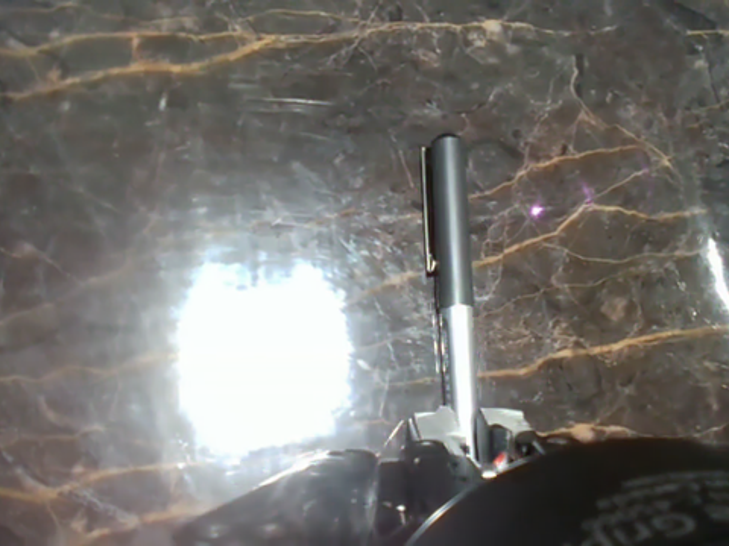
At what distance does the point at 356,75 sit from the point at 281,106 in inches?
1.15

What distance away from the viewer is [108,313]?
0.705ft

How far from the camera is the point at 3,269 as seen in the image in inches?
8.46

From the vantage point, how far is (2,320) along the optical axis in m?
0.211

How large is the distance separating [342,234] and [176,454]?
8.7 cm

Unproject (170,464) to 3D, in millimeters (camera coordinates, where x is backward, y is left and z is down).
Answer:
(-205, 58, 58)

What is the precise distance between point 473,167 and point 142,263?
11.6 cm

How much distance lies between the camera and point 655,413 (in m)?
0.225

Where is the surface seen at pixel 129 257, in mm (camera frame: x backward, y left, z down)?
(-220, 76, -5)

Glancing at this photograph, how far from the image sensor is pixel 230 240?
225mm

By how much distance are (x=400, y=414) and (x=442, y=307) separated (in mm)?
37

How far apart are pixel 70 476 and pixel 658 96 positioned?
0.237 metres

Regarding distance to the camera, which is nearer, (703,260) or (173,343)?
(173,343)

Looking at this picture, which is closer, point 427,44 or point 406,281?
point 406,281

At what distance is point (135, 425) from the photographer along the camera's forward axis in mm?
207

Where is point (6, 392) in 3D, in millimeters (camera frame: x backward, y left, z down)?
(-206, 108, 36)

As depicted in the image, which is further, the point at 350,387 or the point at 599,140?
the point at 599,140

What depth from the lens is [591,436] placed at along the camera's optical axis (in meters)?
0.221

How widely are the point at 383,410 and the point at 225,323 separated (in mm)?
57

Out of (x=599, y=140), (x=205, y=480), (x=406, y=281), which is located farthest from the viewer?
(x=599, y=140)

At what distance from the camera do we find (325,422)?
213 mm

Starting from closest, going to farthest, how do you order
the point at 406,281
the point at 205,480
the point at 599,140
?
the point at 205,480
the point at 406,281
the point at 599,140

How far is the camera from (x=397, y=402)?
21.7 centimetres
